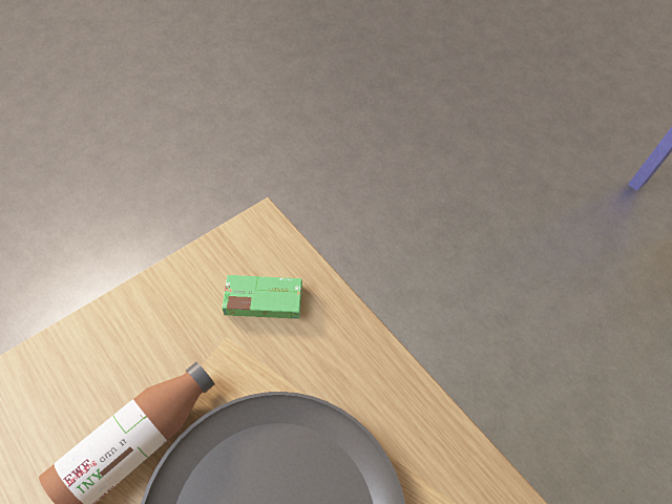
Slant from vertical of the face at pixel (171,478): 59°
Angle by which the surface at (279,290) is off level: 0°
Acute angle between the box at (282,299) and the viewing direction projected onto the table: 89°
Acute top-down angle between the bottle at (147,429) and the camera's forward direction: 42°
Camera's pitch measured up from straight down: 32°
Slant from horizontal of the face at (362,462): 26°
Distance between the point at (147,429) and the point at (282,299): 7.4 inches
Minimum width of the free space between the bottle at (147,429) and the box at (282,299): 2.7 inches
